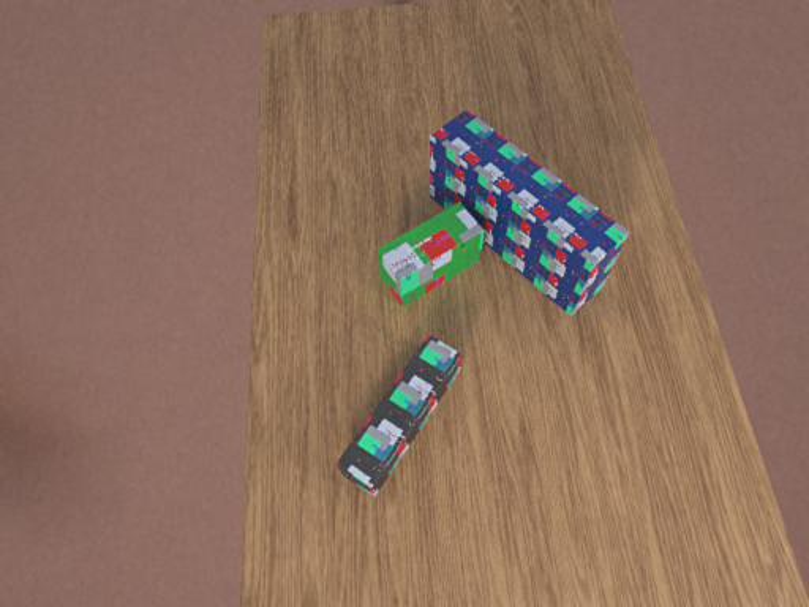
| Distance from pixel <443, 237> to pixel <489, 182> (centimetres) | 8.1 centimetres |
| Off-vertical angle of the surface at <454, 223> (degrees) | 90° |
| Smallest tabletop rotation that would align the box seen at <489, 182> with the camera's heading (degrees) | 39° |
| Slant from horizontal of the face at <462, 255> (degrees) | 90° |
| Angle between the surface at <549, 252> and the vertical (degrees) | 0° |
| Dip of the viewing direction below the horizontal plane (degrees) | 62° |
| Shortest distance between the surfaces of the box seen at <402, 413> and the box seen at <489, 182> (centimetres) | 14.3 centimetres |
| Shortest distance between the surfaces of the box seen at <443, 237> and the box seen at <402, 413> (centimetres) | 6.5 centimetres |
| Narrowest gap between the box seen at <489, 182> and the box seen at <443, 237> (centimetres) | 1.5 centimetres |
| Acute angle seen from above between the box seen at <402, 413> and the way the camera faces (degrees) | 37° |
